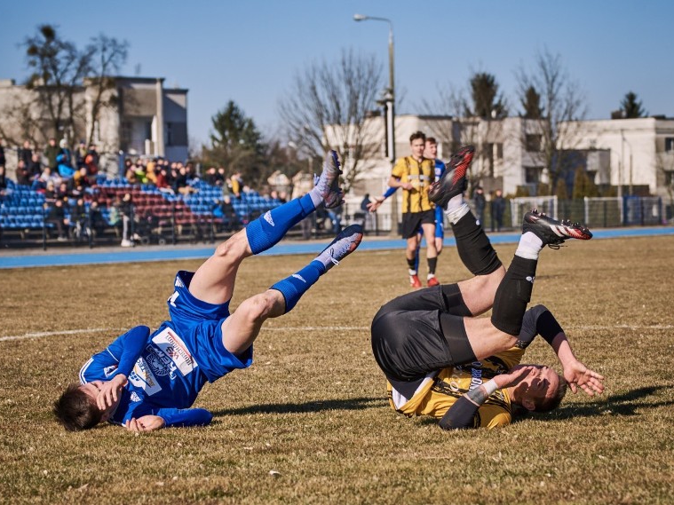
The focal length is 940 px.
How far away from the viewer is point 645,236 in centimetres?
3625

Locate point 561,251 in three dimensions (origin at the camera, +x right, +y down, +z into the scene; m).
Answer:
(6.48, -0.03, 27.22)

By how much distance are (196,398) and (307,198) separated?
1775 millimetres

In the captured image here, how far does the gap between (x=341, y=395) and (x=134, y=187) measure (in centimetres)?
3139

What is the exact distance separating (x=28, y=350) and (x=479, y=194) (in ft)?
109

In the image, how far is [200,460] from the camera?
530cm

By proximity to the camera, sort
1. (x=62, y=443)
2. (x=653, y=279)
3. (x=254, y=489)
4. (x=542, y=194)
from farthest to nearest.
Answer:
(x=542, y=194) → (x=653, y=279) → (x=62, y=443) → (x=254, y=489)

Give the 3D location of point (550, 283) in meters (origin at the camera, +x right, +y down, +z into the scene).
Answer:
(3.63, 0.53, 16.05)

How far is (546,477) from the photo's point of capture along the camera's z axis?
4650 millimetres

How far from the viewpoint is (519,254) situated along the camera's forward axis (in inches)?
230

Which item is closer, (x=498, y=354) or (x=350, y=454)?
(x=350, y=454)

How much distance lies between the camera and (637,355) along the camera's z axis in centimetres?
864

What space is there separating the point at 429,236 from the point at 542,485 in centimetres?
1194

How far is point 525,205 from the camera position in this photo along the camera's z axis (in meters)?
46.9

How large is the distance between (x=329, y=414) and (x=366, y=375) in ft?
5.40

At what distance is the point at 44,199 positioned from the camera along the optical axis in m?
33.0

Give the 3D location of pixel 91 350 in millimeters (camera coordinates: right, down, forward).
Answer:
(-2589, 1028, 9944)

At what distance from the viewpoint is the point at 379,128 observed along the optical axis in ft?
182

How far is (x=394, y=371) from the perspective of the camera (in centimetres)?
614

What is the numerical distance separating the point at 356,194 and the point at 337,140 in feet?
46.3

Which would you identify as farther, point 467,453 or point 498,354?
point 498,354

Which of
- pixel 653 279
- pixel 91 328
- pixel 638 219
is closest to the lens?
pixel 91 328

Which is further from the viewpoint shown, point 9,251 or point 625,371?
point 9,251
